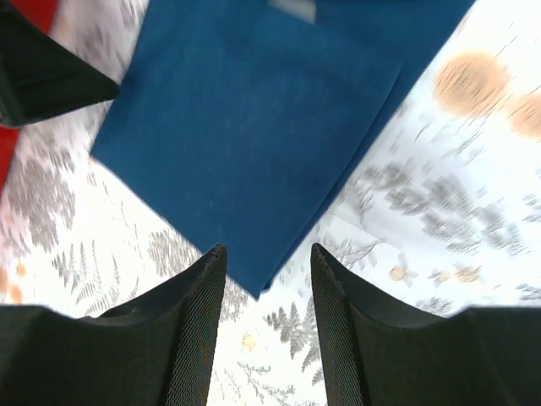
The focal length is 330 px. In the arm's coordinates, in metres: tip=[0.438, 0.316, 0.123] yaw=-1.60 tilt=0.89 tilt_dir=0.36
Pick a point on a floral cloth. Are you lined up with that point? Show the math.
Floral cloth: pixel (434, 220)
Going straight down, the gripper lands at: (330, 224)
Offset right in the image ≈ 0.070 m
Offset up in the image ≈ 0.006 m
Image right, in the arm's axes = (cos(yaw), sin(yaw)) = (cos(-1.60), sin(-1.60)) = (-0.029, -1.000)
Image up, in the arm's axes = (-sin(yaw), cos(yaw)) = (1.000, -0.029)
Move = offset right × image right + offset up × image up = 0.070 × (-0.029, -1.000) + 0.006 × (1.000, -0.029) = (0.004, -0.070) m
New position = tip + move = (0.438, 0.316) + (0.004, -0.070) = (0.442, 0.246) m
Distance to move = √(0.004² + (-0.070)²) = 0.070 m
Lined up (within 0.02 m)? 0.070 ≥ 0.02, so no
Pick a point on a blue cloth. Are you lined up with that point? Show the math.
Blue cloth: pixel (248, 109)
Going straight down, the gripper lands at: (330, 224)
Offset right in the image ≈ -0.063 m
Offset up in the image ≈ 0.086 m
Image right, in the arm's axes = (cos(yaw), sin(yaw)) = (cos(-1.60), sin(-1.60)) = (-0.029, -1.000)
Image up, in the arm's axes = (-sin(yaw), cos(yaw)) = (1.000, -0.029)
Move = offset right × image right + offset up × image up = -0.063 × (-0.029, -1.000) + 0.086 × (1.000, -0.029) = (0.088, 0.061) m
New position = tip + move = (0.438, 0.316) + (0.088, 0.061) = (0.526, 0.377) m
Distance to move = √(0.088² + 0.061²) = 0.107 m
Lined up (within 0.02 m)? 0.107 ≥ 0.02, so no
